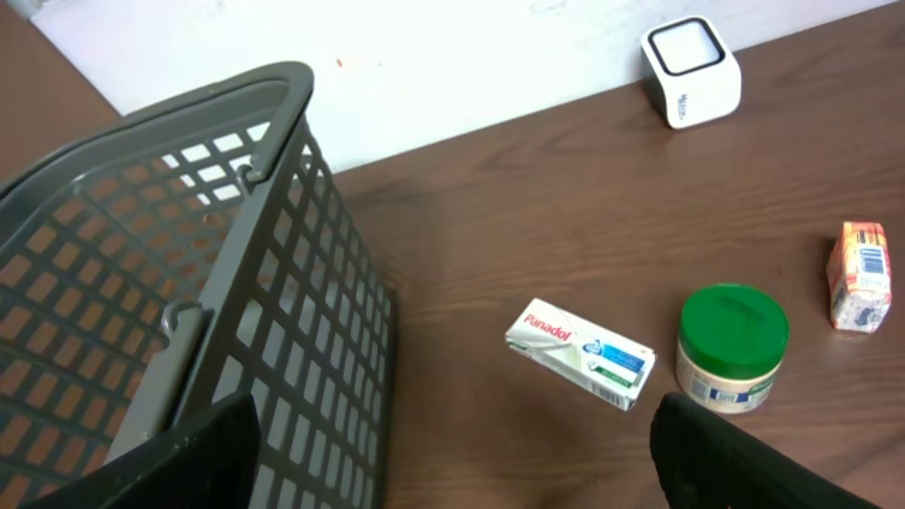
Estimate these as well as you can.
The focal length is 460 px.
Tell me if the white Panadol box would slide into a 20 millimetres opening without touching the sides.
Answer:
no
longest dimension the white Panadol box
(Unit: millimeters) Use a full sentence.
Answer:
At its longest, the white Panadol box measures roughly 121 millimetres.
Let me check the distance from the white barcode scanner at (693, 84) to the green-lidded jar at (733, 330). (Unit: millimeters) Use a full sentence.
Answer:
The Euclidean distance from the white barcode scanner at (693, 84) to the green-lidded jar at (733, 330) measures 352 millimetres.
